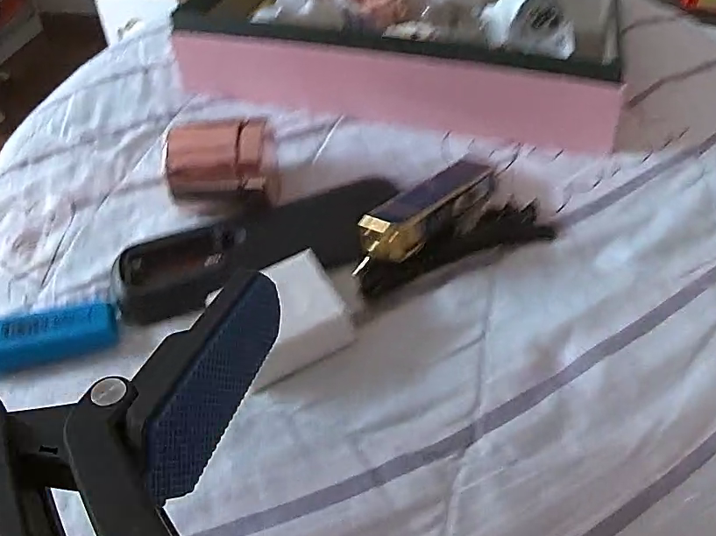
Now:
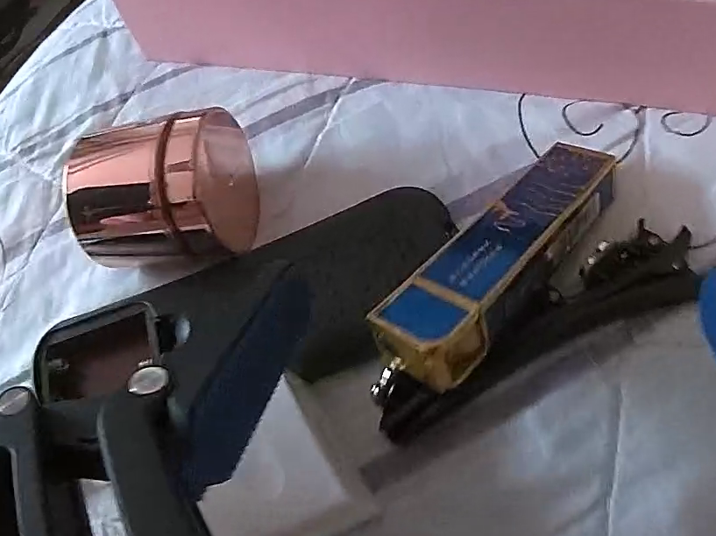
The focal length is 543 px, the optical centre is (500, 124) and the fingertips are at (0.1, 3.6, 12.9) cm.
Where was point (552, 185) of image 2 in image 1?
[459, 174]
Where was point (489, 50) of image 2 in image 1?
[428, 104]
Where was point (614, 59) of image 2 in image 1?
[503, 112]
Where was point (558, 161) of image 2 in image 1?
[462, 166]
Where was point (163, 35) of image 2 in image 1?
[204, 75]
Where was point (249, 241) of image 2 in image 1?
[277, 200]
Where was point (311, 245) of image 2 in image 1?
[320, 201]
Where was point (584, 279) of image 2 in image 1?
[474, 225]
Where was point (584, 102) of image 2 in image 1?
[484, 138]
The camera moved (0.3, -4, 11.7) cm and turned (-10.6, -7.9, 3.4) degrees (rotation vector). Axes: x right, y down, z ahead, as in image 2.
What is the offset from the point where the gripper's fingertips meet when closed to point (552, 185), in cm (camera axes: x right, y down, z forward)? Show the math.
Same point in image 1: (459, 174)
Lens distortion: small
Without the rotation = (459, 174) rotated by (10.6, 7.9, -3.4) degrees = (534, 73)
Shift in y = 73 - 185 = -112 px
Pixels from centre = 73 - 124 = -51 px
Depth = (focal length * move down - pixels from centre * move ahead) / shift = (543 * (-4) - (-51) * 11.7) / (-112) = (-2172 - (-596.7)) / (-112) = -1575.3 / (-112) = 14.1 cm
Right of the camera = (x - centre x) * depth / focal length = (552 - 500) * 14.1 / 543 = 1.4 cm
Down from the camera = (y - centre y) * depth / focal length = (185 - 124) * 14.1 / 543 = 1.6 cm
Offset = (right, down, depth) - fingertips = (1.4, 1.6, 14.1) - (0.1, 3.6, 12.9) = (1.3, -2.0, 1.2) cm
Is that point where the fingertips would close? no
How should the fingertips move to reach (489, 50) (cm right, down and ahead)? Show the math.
Same point in image 1: (428, 104)
Lens distortion: small
Without the rotation = (428, 104) rotated by (10.6, 7.9, -3.4) degrees = (499, 4)
Shift in y = 4 - 50 = -46 px
Pixels from centre = 4 - 124 = -120 px
Depth = (focal length * move down - pixels from centre * move ahead) / shift = (543 * (-4) - (-120) * 11.7) / (-46) = (-2172 - (-1404)) / (-46) = -768 / (-46) = 16.7 cm
Right of the camera = (x - centre x) * depth / focal length = (489 - 500) * 16.7 / 543 = -0.3 cm
Down from the camera = (y - centre y) * depth / focal length = (50 - 124) * 16.7 / 543 = -2.3 cm
Offset = (right, down, depth) - fingertips = (-0.3, -2.3, 16.7) - (0.1, 3.6, 12.9) = (-0.4, -5.9, 3.8) cm
Is that point where the fingertips would close? no
